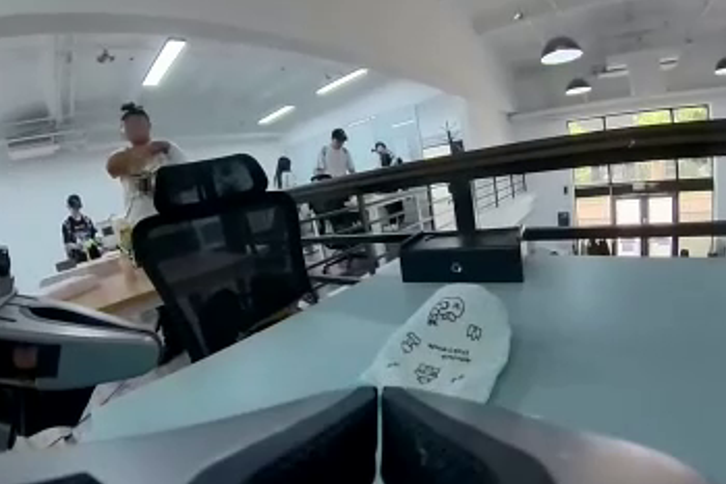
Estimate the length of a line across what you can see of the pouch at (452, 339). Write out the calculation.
Real size ≈ 13.8 cm
Opposite edges: (396, 331), (508, 348)
Size in pixels = sqrt((508 - 396)^2 + (348 - 331)^2) = 113 px
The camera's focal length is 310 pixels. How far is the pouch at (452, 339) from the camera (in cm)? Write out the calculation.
Depth = focal length * real size / size in pixels = 310 * 13.8 / 113 = 37.9 cm
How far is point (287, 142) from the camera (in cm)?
569.4
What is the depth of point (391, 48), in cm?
316.9
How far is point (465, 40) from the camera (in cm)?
458.6
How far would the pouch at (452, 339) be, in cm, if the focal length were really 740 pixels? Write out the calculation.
Depth = focal length * real size / size in pixels = 740 * 13.8 / 113 = 90.4 cm
